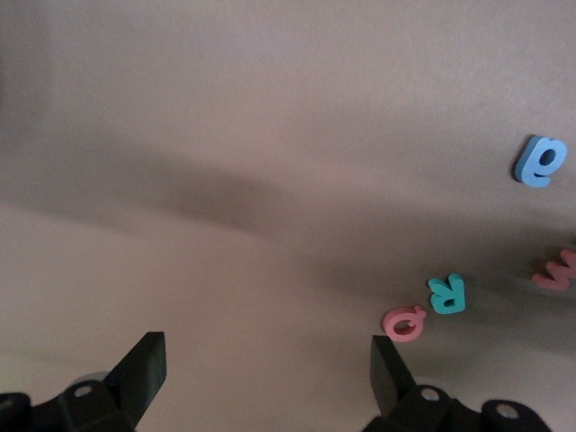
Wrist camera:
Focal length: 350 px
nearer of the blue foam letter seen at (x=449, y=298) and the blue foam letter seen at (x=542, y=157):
the blue foam letter seen at (x=542, y=157)
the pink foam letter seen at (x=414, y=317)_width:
3 cm
